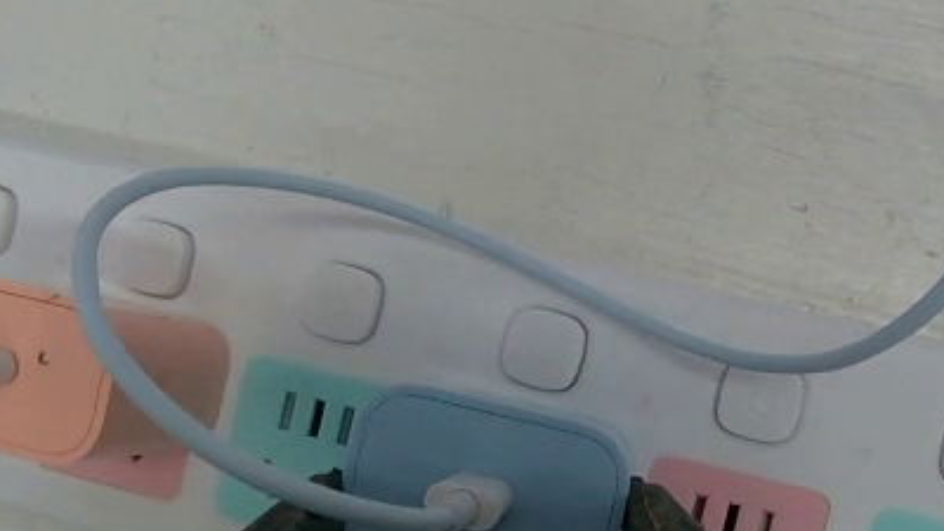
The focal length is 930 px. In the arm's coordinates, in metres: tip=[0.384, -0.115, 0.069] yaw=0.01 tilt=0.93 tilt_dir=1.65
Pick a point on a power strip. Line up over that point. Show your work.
Power strip: at (820, 475)
Spot straight below the gripper: (489, 504)
Gap right in the image ≈ 0.057 m
Gap up in the image ≈ 0.004 m
Image right, in the arm's axes = (cos(yaw), sin(yaw)) = (cos(0.01), sin(0.01)) = (1.000, 0.010)
Image up, in the arm's axes = (-sin(yaw), cos(yaw)) = (-0.010, 1.000)
Move = gap right × image right + gap up × image up = 0.057 × (1.000, 0.010) + 0.004 × (-0.010, 1.000) = (0.057, 0.005) m
New position = tip + move = (0.384, -0.115) + (0.057, 0.005) = (0.441, -0.110) m
Distance to move = √(0.057² + 0.005²) = 0.057 m
Already lined up (within 0.02 m)? 0.057 ≥ 0.02, so no
